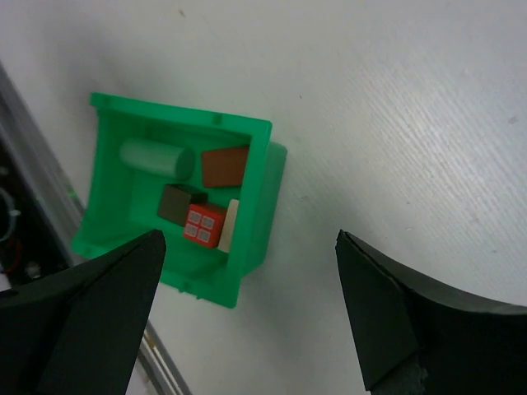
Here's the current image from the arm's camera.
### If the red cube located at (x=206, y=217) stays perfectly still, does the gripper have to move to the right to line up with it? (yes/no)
no

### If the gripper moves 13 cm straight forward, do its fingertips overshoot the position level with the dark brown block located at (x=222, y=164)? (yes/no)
yes

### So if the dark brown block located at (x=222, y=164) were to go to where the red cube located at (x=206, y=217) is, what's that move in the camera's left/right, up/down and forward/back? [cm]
1.4 cm left, 4.2 cm down and 0.4 cm forward

